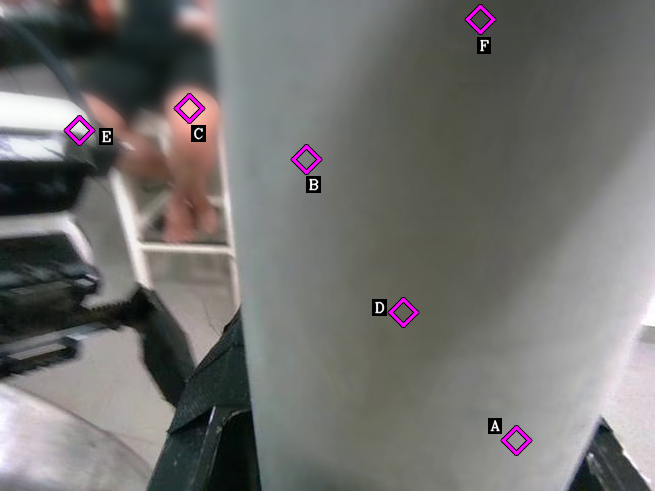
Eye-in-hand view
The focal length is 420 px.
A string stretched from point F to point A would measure 0.050 m.
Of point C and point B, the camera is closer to point B.
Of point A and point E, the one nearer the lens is point A.
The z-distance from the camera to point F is 0.039 m.
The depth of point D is 0.048 m.
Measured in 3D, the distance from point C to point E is 0.873 m.
